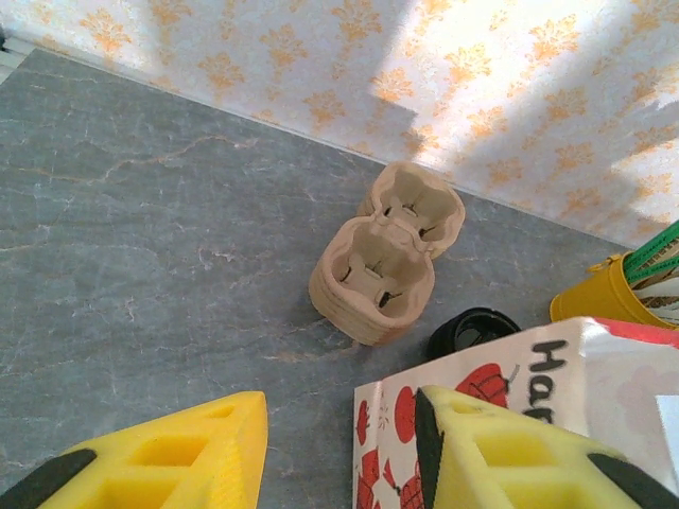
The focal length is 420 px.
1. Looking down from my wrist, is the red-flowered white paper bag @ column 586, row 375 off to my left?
No.
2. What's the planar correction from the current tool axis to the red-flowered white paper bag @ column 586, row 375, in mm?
Right: 97mm; down: 41mm.
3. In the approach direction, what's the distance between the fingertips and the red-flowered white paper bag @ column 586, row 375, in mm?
About 58mm.
